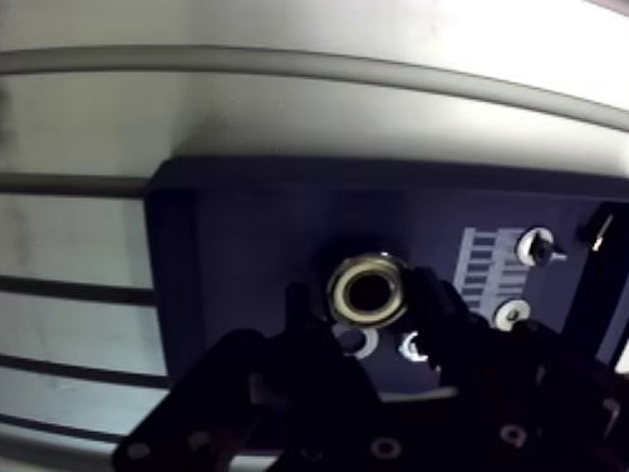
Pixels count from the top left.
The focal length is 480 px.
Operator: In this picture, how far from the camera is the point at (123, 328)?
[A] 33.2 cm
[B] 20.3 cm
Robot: B
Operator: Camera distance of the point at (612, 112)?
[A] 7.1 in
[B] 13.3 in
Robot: A
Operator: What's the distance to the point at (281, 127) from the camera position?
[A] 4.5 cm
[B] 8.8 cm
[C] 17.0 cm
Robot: C
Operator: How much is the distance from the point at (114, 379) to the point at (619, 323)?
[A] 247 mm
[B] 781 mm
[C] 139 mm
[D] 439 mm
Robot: A
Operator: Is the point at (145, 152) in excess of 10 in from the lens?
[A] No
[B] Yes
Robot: A
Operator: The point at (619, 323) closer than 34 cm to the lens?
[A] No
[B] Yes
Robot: B
